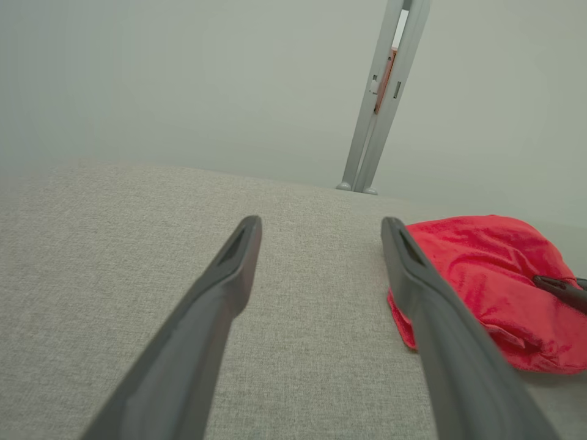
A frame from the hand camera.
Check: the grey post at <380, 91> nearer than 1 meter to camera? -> Yep.
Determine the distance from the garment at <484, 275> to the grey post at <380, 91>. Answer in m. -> Around 0.50 meters.
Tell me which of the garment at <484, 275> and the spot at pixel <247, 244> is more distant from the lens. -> The garment at <484, 275> is further.
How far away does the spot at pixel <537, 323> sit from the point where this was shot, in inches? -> Depth: 9 inches.
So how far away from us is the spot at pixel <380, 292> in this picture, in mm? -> Close to 265 millimeters.
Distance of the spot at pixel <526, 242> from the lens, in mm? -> It's roughly 271 millimeters from the lens.
